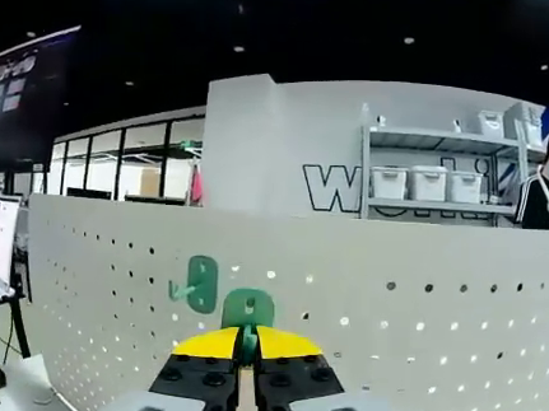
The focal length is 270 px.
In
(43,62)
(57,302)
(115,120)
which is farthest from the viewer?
(115,120)

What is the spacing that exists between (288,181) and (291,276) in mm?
2536

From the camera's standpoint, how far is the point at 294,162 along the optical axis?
8.795 ft

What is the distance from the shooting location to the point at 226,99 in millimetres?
2812

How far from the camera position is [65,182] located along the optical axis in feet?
13.835

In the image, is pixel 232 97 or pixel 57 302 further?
pixel 232 97

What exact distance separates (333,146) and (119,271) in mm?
2568

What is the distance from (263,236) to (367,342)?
0.101 m

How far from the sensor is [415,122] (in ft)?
7.708

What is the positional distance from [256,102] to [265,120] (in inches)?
9.47

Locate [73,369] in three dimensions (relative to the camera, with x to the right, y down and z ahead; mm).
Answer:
(-276, 240, 248)

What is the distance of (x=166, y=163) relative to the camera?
371.1cm

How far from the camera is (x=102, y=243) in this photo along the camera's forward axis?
0.223 meters

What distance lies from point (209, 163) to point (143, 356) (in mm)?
2735

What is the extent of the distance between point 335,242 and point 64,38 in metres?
0.698

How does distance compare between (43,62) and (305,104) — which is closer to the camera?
(43,62)

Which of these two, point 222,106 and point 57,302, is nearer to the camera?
point 57,302

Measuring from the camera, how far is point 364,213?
6.544 ft

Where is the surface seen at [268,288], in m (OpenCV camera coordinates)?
(-0.003, 0.055, 0.173)

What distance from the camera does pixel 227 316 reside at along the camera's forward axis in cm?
12.0

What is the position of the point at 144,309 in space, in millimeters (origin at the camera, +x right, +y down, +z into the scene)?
(-112, 93, 205)

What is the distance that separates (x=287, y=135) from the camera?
271.1 centimetres

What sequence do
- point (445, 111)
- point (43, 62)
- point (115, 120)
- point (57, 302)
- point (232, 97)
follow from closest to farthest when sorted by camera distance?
point (57, 302), point (43, 62), point (445, 111), point (232, 97), point (115, 120)
